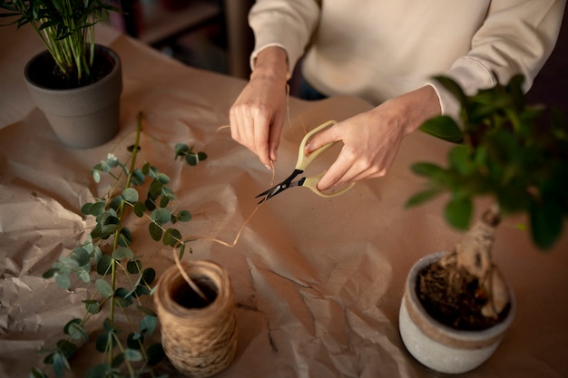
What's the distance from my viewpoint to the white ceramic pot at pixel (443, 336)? 72.3 cm
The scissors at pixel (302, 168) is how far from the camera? 90.4 cm
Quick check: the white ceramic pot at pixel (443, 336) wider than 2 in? Yes
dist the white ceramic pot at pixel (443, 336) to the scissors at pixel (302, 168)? 28.5 cm
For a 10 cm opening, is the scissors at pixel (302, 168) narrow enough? Yes
